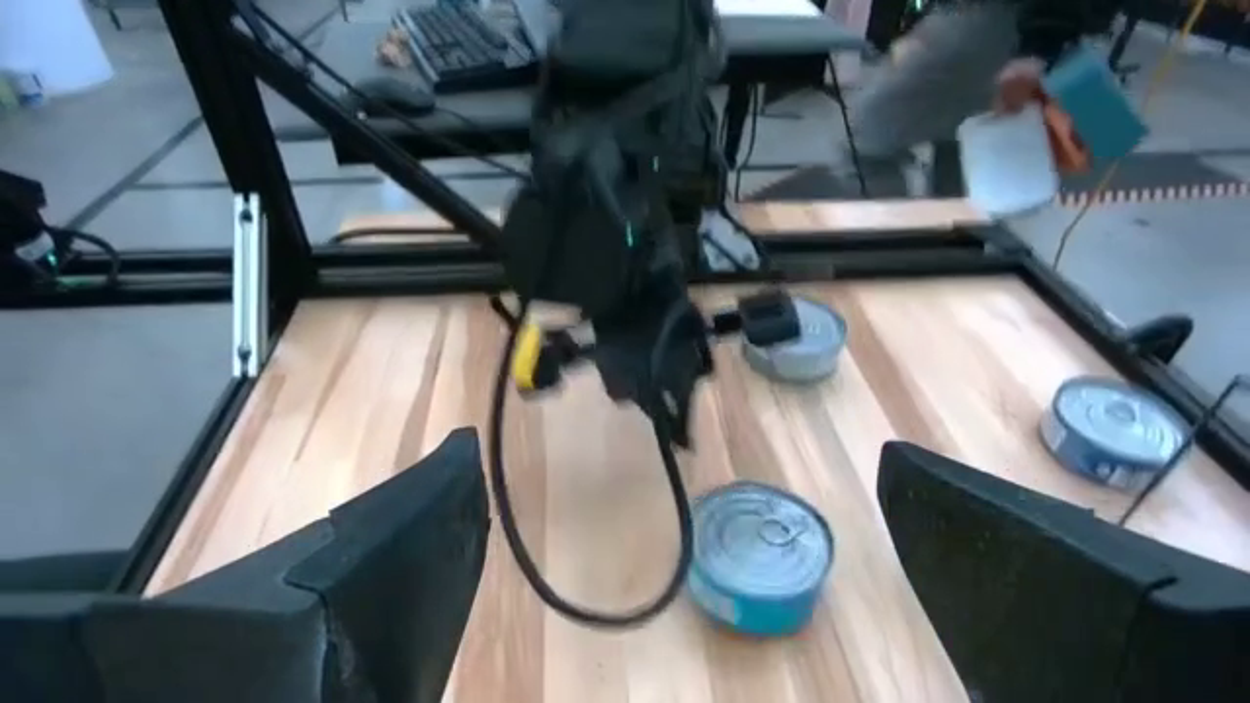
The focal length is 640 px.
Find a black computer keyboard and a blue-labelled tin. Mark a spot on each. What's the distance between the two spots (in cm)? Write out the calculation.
Black computer keyboard: at (475, 55), depth ≈ 91.2 cm
Blue-labelled tin: at (762, 565), depth ≈ 35.7 cm
Gap in the image plane ≈ 62.8 cm
Depth gap = 91.2 - 35.7 = 55.5 cm
Straight-line distance = sqrt(gap in the image plane^2 + depth gap^2) = sqrt(62.8^2 + 55.5^2) = 83.8 cm
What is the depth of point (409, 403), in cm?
50.0
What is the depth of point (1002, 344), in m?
0.579
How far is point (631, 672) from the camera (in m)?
0.341
